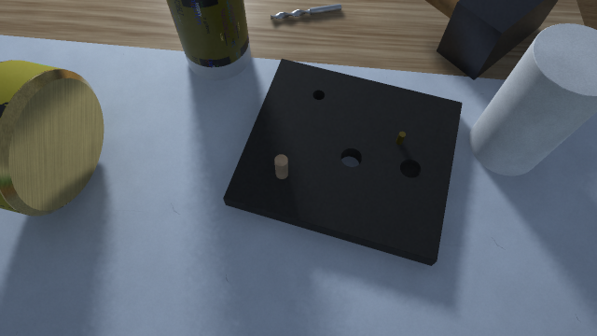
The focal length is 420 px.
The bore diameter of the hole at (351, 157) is 1.4 cm.
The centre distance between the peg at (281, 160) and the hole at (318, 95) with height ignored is 6.6 cm.
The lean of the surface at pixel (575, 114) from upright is 0°.
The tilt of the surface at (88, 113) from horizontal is 90°.
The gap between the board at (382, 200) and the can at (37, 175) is 9.0 cm.
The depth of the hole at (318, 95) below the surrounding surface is 0.8 cm.
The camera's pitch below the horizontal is 63°.
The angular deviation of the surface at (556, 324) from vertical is 90°.
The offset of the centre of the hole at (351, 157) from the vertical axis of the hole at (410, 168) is 3.8 cm.
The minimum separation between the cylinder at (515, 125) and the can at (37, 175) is 24.5 cm.
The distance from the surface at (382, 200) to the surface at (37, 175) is 19.6 cm.
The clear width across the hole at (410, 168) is 1.3 cm.
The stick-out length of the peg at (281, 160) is 1.8 cm.
